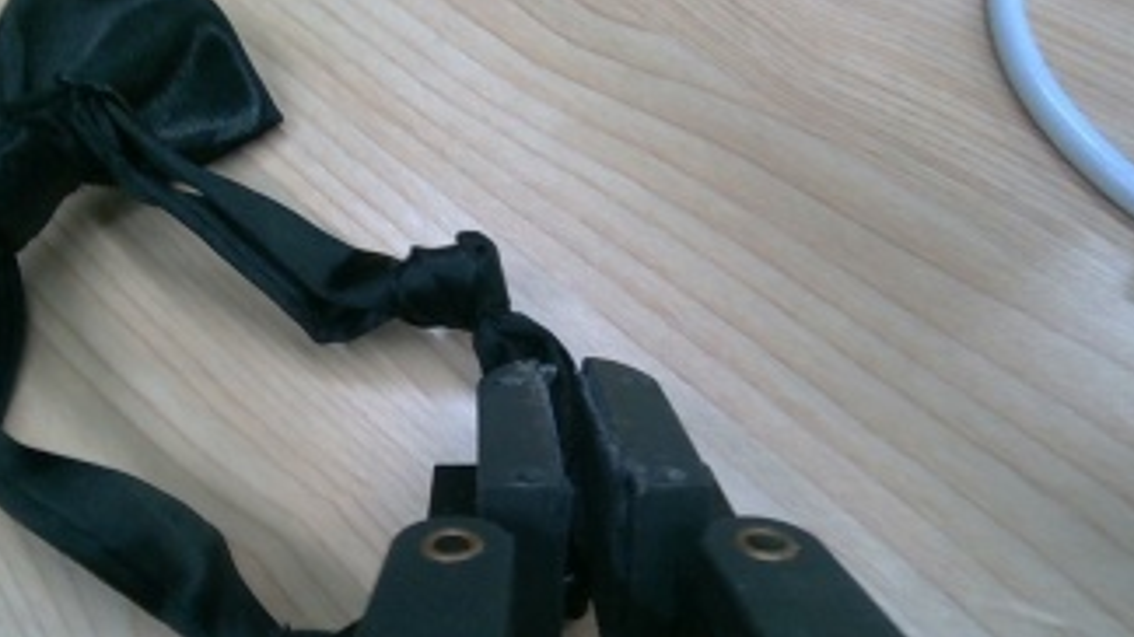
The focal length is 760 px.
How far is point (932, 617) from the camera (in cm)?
10.0
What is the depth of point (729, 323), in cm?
12.1
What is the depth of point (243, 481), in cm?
11.5
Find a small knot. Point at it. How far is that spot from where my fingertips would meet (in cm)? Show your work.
Where the fingertips would meet: at (562, 432), depth ~ 11.2 cm
Small knot: at (449, 278), depth ~ 9.7 cm
Forward = object depth - fingertip depth = 9.7 - 11.2 = -1.5 cm
Right of the fingertips ~ -1.6 cm
Down from the fingertips ~ -2.0 cm
Distance = sqrt(forward**2 + right**2 + down**2) = sqrt((-1.5)**2 + (-1.6)**2 + (-2.0)**2) = 3.0 cm
